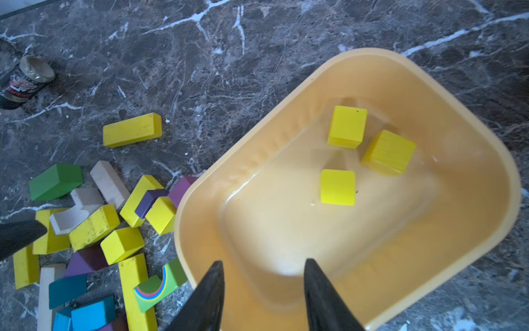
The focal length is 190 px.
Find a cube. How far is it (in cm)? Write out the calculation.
Pixel: (348, 124)
Edges: (331, 124), (364, 129)
Size in pixels = √((364 − 331)² + (129 − 124)²) = 33 px
Real size ≈ 3.0 cm
Depth = focal length × real size / size in pixels = 190 × 3.0 / 33 = 17.3 cm
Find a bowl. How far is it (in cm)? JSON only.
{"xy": [427, 218], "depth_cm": 16.8}
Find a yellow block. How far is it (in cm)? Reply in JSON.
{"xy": [388, 154], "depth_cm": 16.5}
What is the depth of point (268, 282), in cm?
20.6
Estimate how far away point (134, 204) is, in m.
0.249
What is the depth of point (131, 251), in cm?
24.0
